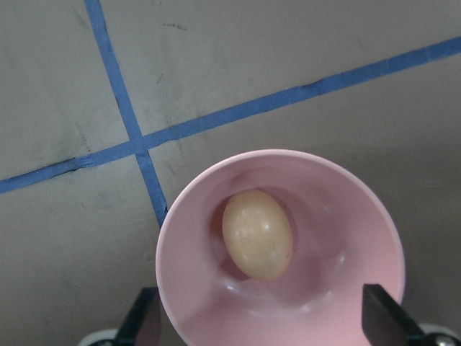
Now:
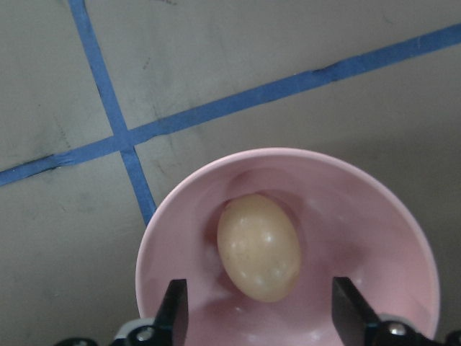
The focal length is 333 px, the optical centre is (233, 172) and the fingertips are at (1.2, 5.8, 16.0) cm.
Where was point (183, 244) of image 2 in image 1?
[193, 233]
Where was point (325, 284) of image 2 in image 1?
[314, 265]
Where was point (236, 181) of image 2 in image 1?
[238, 178]
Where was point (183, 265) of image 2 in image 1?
[192, 253]
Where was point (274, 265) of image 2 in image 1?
[271, 249]
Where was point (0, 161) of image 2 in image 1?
[26, 163]
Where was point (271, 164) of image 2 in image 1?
[268, 164]
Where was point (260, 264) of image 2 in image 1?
[260, 247]
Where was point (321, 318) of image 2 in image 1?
[311, 294]
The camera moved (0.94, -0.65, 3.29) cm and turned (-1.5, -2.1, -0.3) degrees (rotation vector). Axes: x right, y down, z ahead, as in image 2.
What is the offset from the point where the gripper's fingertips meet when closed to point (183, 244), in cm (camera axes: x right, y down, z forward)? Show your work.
In image 1: (193, 233)
Lens distortion: small
Corrected for the turn = (193, 233) rotated by (1.5, 2.1, 0.3) degrees = (205, 224)
Shift in x = 205 - 183 = 22 px
Pixels from centre = 205 - 233 = -28 px
Depth = (focal length × move right - pixels from centre × move ahead) / shift = (333 × 0.94 - (-28) × 3.29) / 22 = (313.02 - (-92.12)) / 22 = 405.14 / 22 = 18.4 cm
Right of the camera = (x - centre x) × depth / focal length = (183 - 233) × 18.4 / 333 = -2.8 cm
Down from the camera = (y - centre y) × depth / focal length = (244 - 172) × 18.4 / 333 = 4.0 cm
From the fingertips = (right, down, depth) - fingertips = (-2.8, 4.0, 18.4) - (1.2, 5.8, 16.0) = (-4.0, -1.8, 2.4) cm
Between the fingers? no
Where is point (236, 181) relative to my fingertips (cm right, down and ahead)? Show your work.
In image 1: (238, 178)
Lens distortion: small
Corrected for the turn = (238, 178) rotated by (1.5, 2.1, 0.3) degrees = (250, 169)
Shift in x = 250 - 236 = 14 px
Pixels from centre = 250 - 233 = 17 px
Depth = (focal length × move right - pixels from centre × move ahead) / shift = (333 × 0.94 - 17 × 3.29) / 14 = (313.02 - 55.93) / 14 = 257.09 / 14 = 18.4 cm
Right of the camera = (x - centre x) × depth / focal length = (236 - 233) × 18.4 / 333 = 0.2 cm
Down from the camera = (y - centre y) × depth / focal length = (181 - 172) × 18.4 / 333 = 0.5 cm
From the fingertips = (right, down, depth) - fingertips = (0.2, 0.5, 18.4) - (1.2, 5.8, 16.0) = (-1.0, -5.3, 2.4) cm
Between the fingers? no
